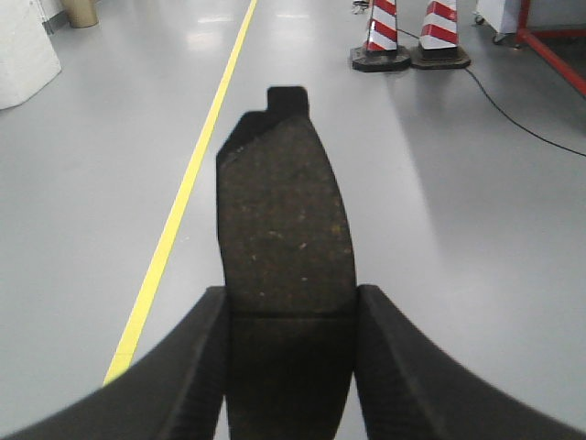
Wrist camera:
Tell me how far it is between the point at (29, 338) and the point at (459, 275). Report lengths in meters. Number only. 1.346
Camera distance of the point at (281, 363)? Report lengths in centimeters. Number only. 12.8
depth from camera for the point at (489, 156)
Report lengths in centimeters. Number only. 199.3
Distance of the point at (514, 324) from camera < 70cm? No
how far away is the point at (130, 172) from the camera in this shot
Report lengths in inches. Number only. 81.8
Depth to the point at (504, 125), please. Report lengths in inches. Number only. 86.5
